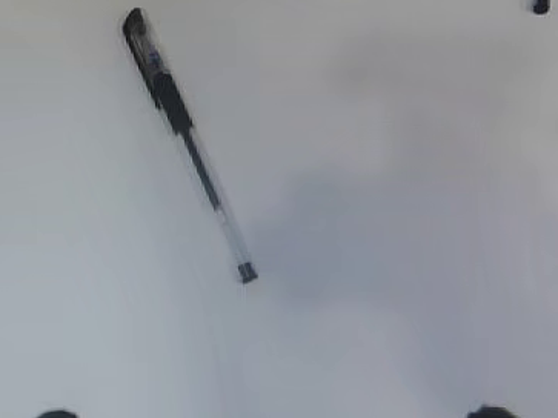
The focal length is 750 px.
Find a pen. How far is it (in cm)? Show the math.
Position in the image: (159, 80)
Edges: (129, 15), (252, 280)
Span in pixels = √((252 − 129)² + (280 − 15)²) = 292 px
Actual span ≈ 14.9 cm
Depth = focal length × actual span ÷ span in pixels = 750 × 14.9 ÷ 292 = 38.3 cm
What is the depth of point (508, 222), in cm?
39.8
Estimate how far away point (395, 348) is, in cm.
37.5
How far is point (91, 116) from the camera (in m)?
0.377
